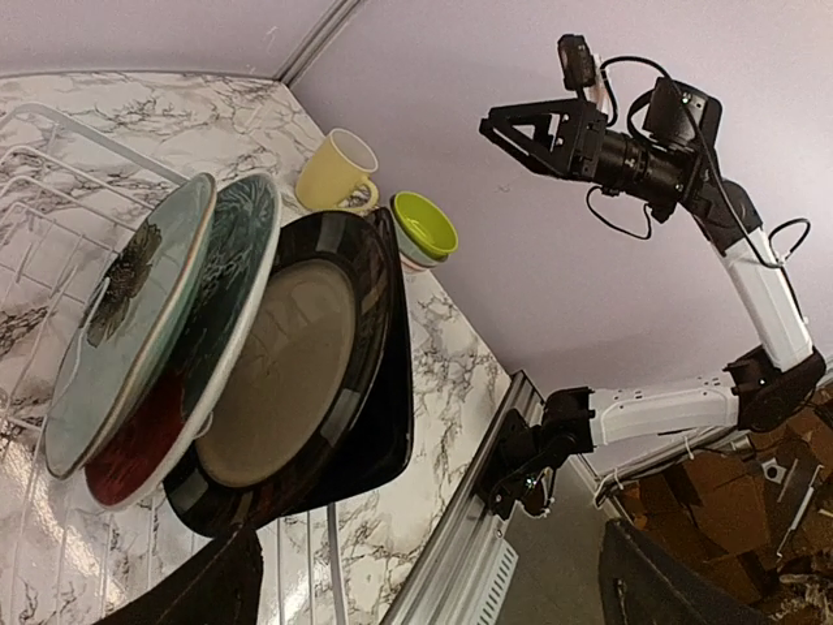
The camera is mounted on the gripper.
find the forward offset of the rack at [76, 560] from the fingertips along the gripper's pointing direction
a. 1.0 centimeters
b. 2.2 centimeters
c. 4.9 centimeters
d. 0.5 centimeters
c
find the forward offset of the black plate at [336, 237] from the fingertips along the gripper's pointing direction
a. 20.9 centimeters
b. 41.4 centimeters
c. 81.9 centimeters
a
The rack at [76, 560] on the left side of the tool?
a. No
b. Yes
b
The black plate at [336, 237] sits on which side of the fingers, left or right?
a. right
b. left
b
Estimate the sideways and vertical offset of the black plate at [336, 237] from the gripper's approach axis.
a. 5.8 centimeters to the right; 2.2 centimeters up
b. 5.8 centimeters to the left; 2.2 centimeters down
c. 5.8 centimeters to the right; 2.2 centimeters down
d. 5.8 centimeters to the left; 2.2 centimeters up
d
